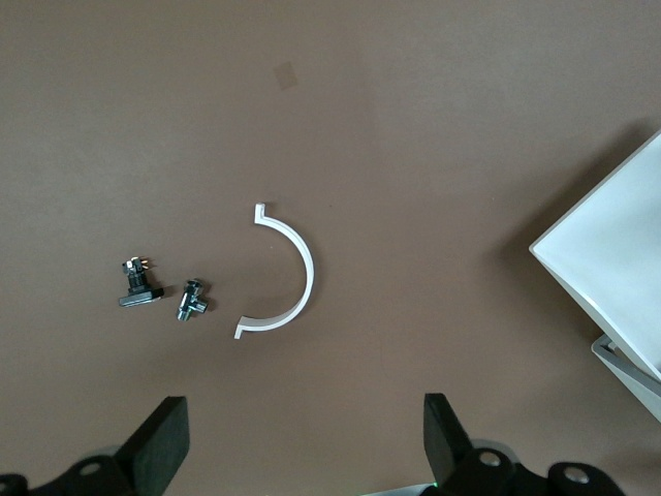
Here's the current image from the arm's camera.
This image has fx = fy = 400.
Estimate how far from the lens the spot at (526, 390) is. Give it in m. 0.591 m.
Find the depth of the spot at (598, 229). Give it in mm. 475 mm.
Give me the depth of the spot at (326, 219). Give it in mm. 546 mm.
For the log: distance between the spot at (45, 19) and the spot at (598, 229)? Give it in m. 0.731 m.
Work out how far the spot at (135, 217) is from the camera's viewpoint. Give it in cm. 55.3 cm.
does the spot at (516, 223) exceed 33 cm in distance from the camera Yes.
